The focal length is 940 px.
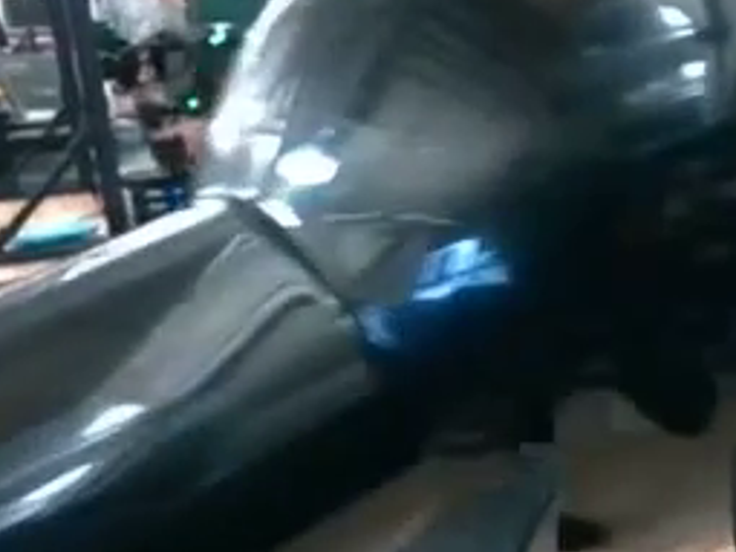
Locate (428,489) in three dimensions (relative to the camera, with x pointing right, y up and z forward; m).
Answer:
(0.008, -0.027, 0.117)

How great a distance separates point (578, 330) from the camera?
0.110 m

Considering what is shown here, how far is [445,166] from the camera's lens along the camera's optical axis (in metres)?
0.117

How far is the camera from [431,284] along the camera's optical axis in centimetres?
11.4

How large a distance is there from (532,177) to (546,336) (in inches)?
0.75

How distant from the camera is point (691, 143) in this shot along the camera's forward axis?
10.8 centimetres

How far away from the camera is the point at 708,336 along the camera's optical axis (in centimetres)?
10.9

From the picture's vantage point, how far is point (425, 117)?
0.397 ft

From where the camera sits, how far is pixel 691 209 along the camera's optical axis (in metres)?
0.107

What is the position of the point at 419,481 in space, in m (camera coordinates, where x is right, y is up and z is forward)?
(0.007, -0.025, 0.116)

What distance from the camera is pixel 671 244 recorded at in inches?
4.25

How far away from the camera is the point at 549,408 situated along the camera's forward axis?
11.3cm

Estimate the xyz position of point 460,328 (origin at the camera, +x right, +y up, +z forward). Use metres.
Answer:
(0.011, -0.006, 0.112)
